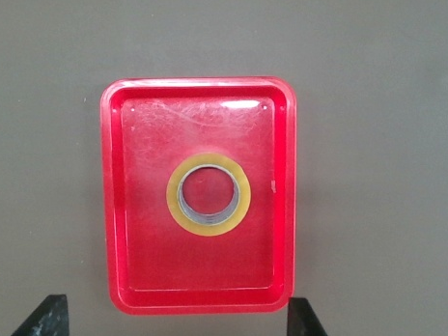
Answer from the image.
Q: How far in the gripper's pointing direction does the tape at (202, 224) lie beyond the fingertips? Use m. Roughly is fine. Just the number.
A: 0.34
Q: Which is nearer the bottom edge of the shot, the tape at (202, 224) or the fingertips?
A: the fingertips
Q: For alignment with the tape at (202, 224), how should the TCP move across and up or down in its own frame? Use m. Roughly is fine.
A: 0.01 right; 0.05 down
